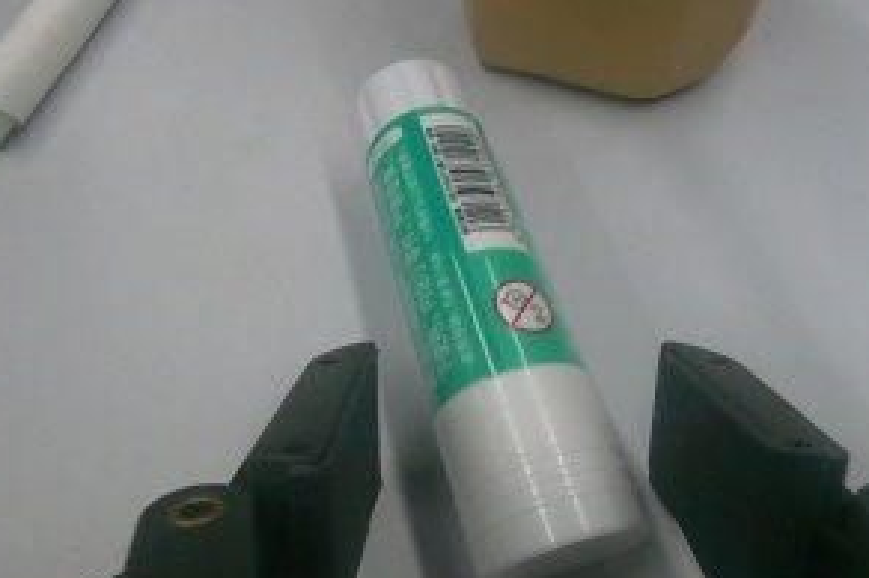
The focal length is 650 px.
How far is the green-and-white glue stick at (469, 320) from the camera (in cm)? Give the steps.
True size ~ 2.3 cm
Endpoints: (414, 339), (550, 294)
Size in the image = sqrt((550 - 414)**2 + (339 - 294)**2) = 143 px
Depth = focal length * true size / size in the image = 650 * 2.3 / 143 = 10.5 cm
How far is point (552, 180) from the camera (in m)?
0.14
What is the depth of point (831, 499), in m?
0.07
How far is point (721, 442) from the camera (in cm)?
7.6
